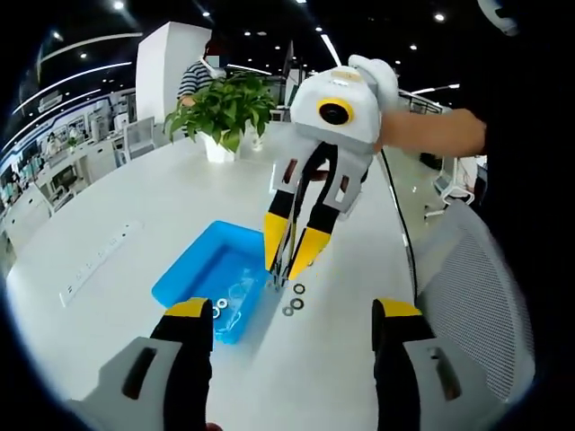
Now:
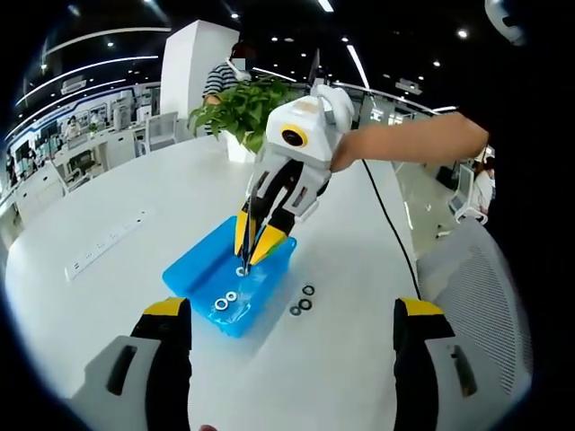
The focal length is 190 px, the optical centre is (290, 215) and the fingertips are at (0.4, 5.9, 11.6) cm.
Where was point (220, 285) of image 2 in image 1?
[210, 293]
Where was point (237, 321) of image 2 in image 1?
[231, 327]
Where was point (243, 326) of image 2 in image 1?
[237, 332]
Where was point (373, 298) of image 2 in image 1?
[365, 291]
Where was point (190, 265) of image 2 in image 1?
[177, 277]
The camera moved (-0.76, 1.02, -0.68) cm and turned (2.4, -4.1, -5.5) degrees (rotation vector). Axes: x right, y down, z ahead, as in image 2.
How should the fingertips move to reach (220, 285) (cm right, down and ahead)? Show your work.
In image 1: (210, 293)
Lens distortion: too large to triangulate
Depth ≈ 25.2 cm
Right of the camera ≈ -10.3 cm
Down from the camera ≈ 10.2 cm
Offset = (right, down, depth) - fingertips = (-10.3, 10.2, 25.2) - (0.4, 5.9, 11.6) = (-10.7, 4.3, 13.6) cm
Between the fingers? no
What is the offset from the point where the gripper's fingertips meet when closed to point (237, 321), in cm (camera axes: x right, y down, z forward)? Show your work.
In image 1: (231, 327)
Lens distortion: too large to triangulate
Depth ≈ 16.5 cm
Right of the camera ≈ -5.3 cm
Down from the camera ≈ 10.6 cm
Offset = (right, down, depth) - fingertips = (-5.3, 10.6, 16.5) - (0.4, 5.9, 11.6) = (-5.7, 4.7, 4.9) cm
Between the fingers? no
